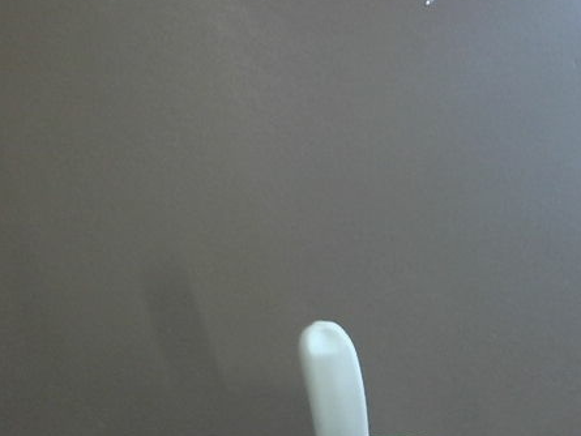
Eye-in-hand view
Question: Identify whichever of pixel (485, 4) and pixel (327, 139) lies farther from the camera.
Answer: pixel (485, 4)

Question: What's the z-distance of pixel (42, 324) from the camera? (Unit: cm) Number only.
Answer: 24.6

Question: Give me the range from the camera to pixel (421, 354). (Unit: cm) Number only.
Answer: 28.0

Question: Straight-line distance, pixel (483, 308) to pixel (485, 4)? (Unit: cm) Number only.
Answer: 18.9

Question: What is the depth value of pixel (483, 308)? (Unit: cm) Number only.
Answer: 29.7

